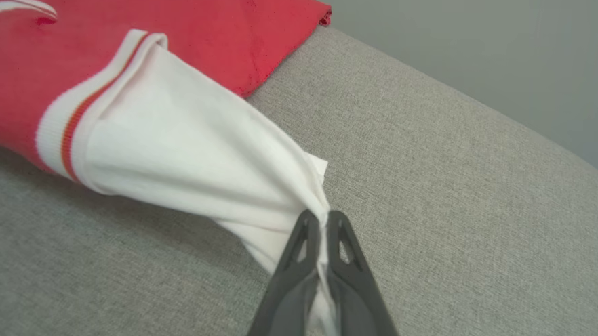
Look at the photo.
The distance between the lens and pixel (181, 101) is 5.4 in.
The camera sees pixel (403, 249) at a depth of 7.3 in.
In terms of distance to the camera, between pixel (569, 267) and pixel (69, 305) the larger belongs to pixel (569, 267).
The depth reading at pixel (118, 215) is 6.2 in.
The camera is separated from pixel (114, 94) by 5.3 in.
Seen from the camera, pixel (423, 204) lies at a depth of 8.2 in.
